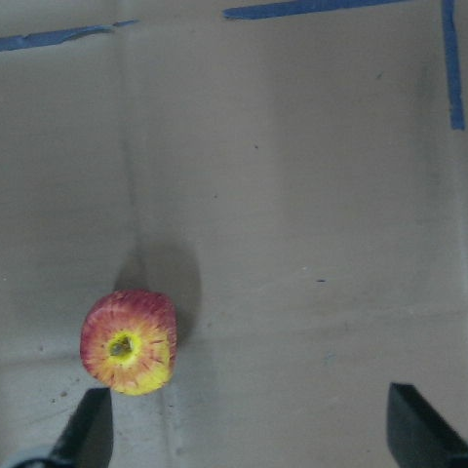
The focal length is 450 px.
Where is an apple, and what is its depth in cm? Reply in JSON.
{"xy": [128, 346], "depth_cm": 29.6}
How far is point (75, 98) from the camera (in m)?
0.34
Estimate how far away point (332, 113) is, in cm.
33.7
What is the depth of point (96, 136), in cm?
34.0
